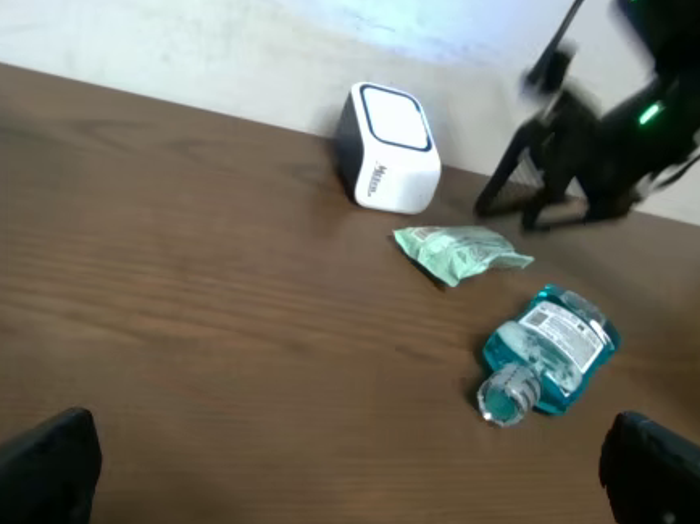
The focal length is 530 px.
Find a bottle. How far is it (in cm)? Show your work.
Position in the image: (545, 350)
Endpoints: (503, 326), (576, 398)
Size in the image = sqrt((576 - 503)^2 + (398 - 326)^2) = 103 px
Real size: about 6.8 cm
Distance from the camera = focal length * real size / size in the image = 530 * 6.8 / 103 = 35.0 cm
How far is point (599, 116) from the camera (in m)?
0.378
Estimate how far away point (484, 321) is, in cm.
43.6
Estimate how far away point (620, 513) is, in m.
0.089
